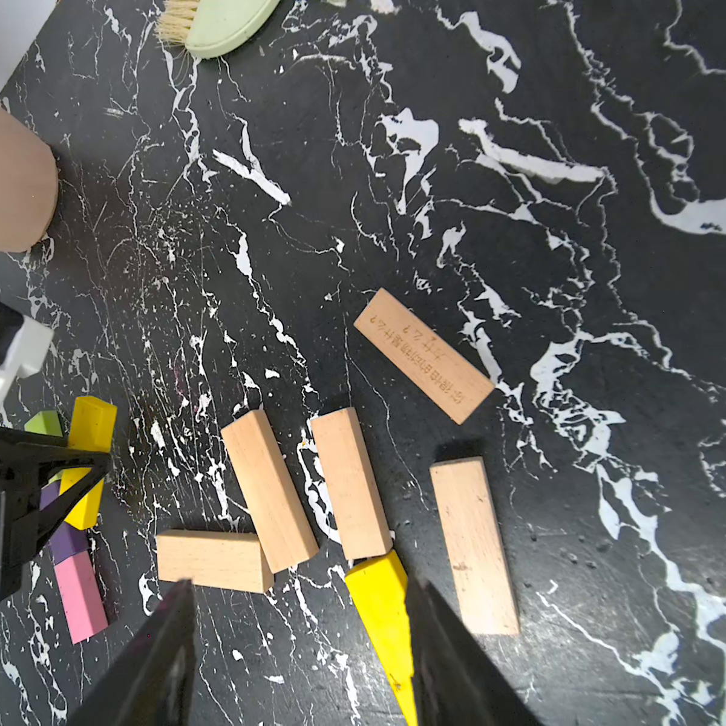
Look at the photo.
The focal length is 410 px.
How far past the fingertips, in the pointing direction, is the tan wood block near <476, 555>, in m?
0.075 m
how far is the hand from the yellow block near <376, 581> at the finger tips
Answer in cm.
13.8 cm
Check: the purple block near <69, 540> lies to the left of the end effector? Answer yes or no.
yes
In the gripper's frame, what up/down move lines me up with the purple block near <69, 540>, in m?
0.183 m down
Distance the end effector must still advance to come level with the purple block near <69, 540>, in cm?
17.8 cm
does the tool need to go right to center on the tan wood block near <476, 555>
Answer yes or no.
yes
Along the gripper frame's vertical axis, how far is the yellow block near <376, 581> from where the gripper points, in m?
0.103 m down
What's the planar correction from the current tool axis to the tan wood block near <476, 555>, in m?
0.081 m right and 0.075 m down
